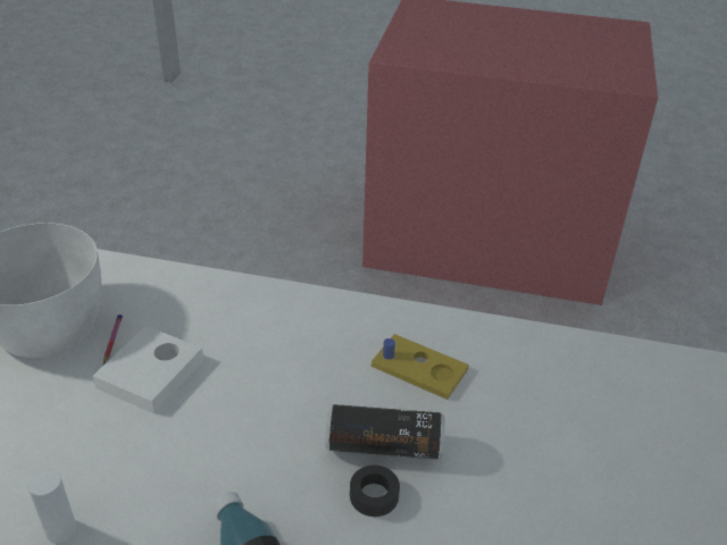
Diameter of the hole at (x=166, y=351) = 32 millimeters
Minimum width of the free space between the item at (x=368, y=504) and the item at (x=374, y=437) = 17 millimeters
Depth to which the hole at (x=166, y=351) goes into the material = 21 millimeters
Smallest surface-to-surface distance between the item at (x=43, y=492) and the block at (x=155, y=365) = 159 millimeters
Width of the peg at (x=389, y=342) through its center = 15 millimeters
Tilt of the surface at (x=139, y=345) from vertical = 90 degrees
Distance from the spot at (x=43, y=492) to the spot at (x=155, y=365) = 248 millimeters
